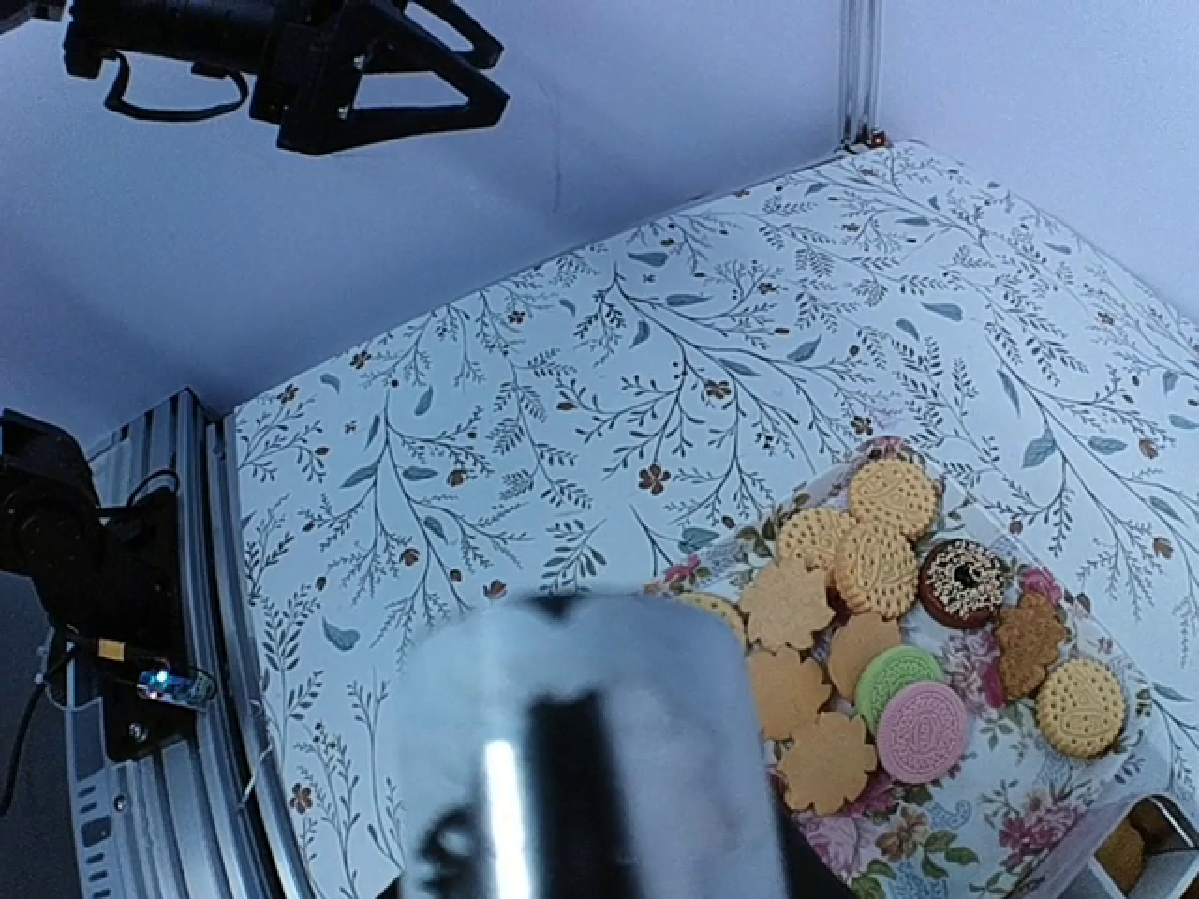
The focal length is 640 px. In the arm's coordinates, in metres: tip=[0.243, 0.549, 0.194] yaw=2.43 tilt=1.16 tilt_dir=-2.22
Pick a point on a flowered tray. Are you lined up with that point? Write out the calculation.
Flowered tray: at (967, 834)
Spot straight below the gripper: (676, 852)
Gap right in the image ~ 0.124 m
Gap up in the image ~ -0.014 m, ignoring height (the point only appears above the landing spot because of the viewpoint)
Image right, in the arm's axes = (cos(yaw), sin(yaw)) = (cos(2.43), sin(2.43)) = (-0.757, 0.653)
Image up, in the arm's axes = (-sin(yaw), cos(yaw)) = (-0.653, -0.757)
Move = gap right * image right + gap up * image up = 0.124 * (-0.757, 0.653) + (-0.014) * (-0.653, -0.757) = (-0.085, 0.092) m
Target = tip + move = (0.243, 0.549) + (-0.085, 0.092) = (0.158, 0.641) m
Length of the move = sqrt((-0.085)**2 + 0.092**2) = 0.125 m
Lined up (within 0.02 m)? 0.125 >= 0.02, so no
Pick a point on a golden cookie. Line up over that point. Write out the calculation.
Golden cookie: at (892, 495)
Spot straight below the gripper: (676, 852)
Gap right in the image ~ 0.124 m
Gap up in the image ~ 0.155 m
Image right, in the arm's axes = (cos(yaw), sin(yaw)) = (cos(2.43), sin(2.43)) = (-0.757, 0.653)
Image up, in the arm's axes = (-sin(yaw), cos(yaw)) = (-0.653, -0.757)
Move = gap right * image right + gap up * image up = 0.124 * (-0.757, 0.653) + 0.155 * (-0.653, -0.757) = (-0.195, -0.036) m
Target = tip + move = (0.243, 0.549) + (-0.195, -0.036) = (0.048, 0.513) m
Length of the move = sqrt((-0.195)**2 + (-0.036)**2) = 0.198 m
Lined up before the move (within 0.02 m)? 0.198 >= 0.02, so no
